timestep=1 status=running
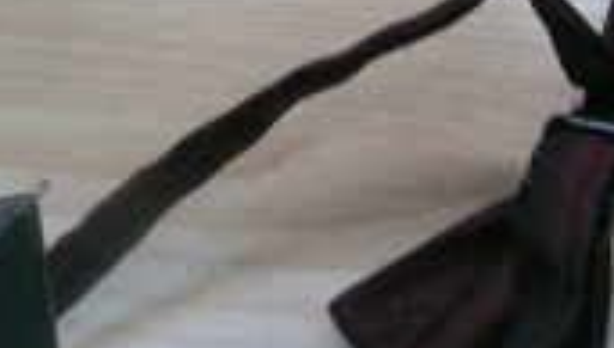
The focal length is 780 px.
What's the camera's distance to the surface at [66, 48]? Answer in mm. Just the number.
225
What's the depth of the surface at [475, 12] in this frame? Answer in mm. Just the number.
205
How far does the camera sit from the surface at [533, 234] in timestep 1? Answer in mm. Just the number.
140
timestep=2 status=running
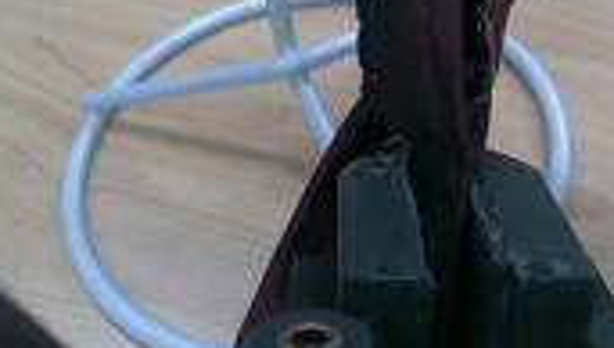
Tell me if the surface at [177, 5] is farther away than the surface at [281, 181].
yep
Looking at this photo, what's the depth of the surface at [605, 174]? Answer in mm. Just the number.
194
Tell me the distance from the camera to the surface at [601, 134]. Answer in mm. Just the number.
202
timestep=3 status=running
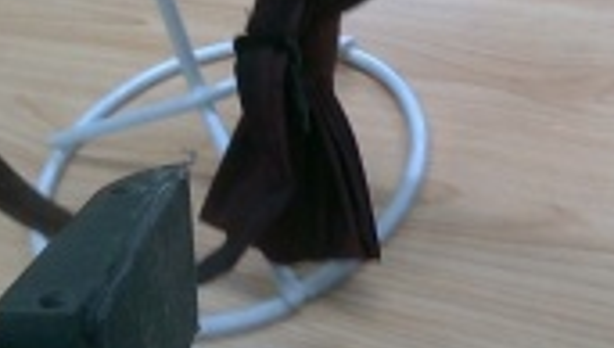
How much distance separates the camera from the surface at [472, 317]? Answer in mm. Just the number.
208
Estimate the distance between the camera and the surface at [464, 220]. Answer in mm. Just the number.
231
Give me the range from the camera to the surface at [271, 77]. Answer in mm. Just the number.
175
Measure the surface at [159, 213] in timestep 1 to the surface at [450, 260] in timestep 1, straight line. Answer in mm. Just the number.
71
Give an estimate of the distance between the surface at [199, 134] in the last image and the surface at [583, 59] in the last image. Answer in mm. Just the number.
139
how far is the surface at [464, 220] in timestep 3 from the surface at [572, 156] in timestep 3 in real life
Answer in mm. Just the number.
42
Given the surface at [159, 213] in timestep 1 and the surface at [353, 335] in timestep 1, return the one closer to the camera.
surface at [353, 335] in timestep 1
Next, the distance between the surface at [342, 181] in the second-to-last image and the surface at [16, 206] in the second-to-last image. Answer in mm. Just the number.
144
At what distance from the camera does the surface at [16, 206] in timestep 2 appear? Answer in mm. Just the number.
218
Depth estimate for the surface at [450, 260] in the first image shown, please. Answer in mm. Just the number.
154
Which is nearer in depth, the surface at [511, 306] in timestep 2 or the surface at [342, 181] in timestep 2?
surface at [511, 306] in timestep 2
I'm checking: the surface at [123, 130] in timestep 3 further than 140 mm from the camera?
yep
